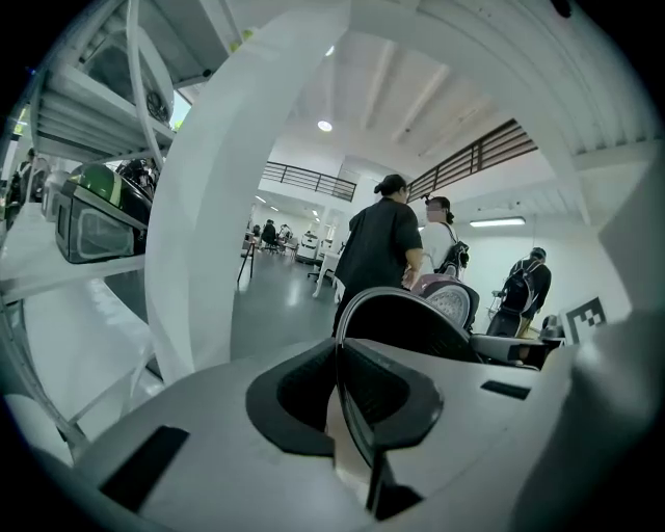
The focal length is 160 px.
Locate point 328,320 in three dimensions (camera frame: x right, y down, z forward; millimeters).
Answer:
(-102, 758, 2019)

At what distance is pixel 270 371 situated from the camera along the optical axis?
61 mm

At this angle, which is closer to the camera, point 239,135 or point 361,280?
point 239,135

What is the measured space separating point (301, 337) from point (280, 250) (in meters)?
4.066

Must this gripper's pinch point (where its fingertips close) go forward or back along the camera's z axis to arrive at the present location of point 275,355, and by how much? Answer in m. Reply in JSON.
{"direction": "back", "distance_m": 0.035}

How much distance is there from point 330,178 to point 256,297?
508.9 cm

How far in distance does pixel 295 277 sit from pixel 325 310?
131.3 cm

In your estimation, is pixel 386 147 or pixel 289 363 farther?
pixel 386 147

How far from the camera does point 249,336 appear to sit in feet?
4.200

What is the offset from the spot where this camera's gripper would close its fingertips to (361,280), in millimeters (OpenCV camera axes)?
(150, 51, 887)

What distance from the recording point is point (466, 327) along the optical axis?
370 mm

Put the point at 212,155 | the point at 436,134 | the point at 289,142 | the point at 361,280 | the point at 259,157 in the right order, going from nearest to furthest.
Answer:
1. the point at 212,155
2. the point at 259,157
3. the point at 361,280
4. the point at 436,134
5. the point at 289,142

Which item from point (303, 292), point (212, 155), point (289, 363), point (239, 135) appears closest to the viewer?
point (289, 363)

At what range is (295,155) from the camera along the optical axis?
16.295 feet

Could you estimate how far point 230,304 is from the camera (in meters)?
0.554

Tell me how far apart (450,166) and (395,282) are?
11.435 feet

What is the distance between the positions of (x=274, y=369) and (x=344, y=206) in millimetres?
5925

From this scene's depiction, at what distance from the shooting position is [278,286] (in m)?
2.614

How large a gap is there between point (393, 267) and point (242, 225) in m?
0.837

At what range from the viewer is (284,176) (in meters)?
5.158

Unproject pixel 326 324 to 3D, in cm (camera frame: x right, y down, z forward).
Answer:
(-12.3, 77.1, 190.3)

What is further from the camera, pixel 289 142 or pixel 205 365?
pixel 289 142

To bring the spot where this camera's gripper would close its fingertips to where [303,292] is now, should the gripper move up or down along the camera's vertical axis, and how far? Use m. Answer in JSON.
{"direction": "down", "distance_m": 0.454}

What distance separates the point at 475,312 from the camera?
35.8cm

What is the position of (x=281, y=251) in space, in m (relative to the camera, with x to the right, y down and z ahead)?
(-1.871, -0.403, 5.113)

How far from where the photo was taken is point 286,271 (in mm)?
3505

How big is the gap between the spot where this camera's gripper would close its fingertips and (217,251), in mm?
482
